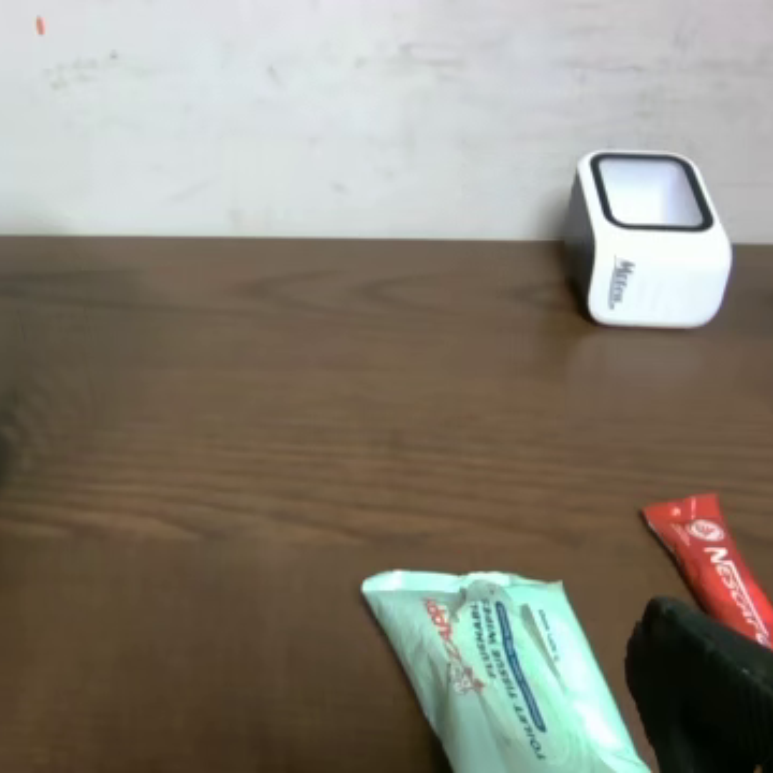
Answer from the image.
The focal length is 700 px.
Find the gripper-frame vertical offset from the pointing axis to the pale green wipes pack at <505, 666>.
11.5 cm down
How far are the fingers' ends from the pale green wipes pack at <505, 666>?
16.7 cm
